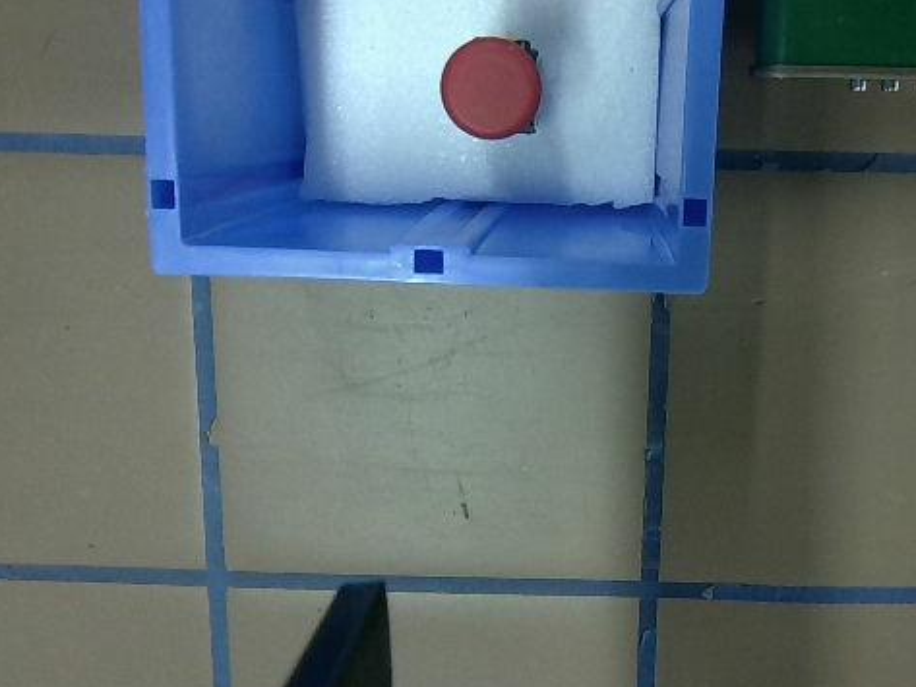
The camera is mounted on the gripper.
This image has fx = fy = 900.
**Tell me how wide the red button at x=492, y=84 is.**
3.7 centimetres

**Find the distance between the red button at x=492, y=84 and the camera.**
33.6 centimetres

